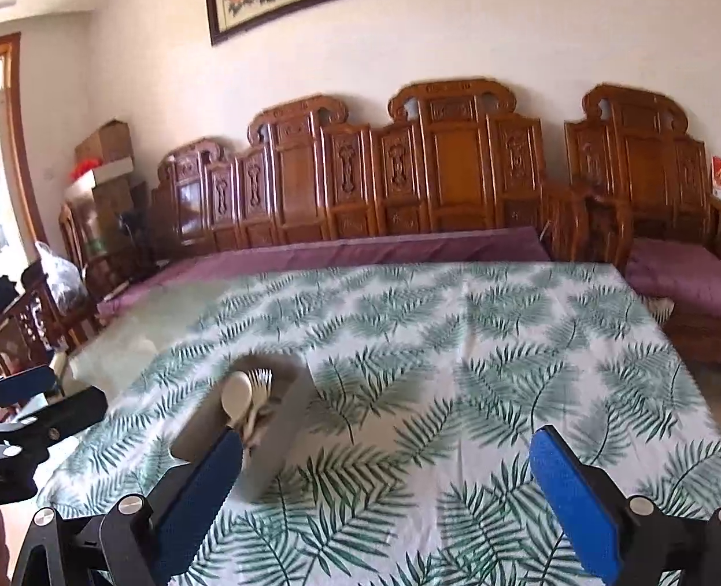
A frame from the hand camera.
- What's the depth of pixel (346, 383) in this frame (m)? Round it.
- 0.49 m
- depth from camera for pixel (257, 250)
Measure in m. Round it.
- 1.66 m
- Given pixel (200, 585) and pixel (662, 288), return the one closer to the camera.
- pixel (200, 585)
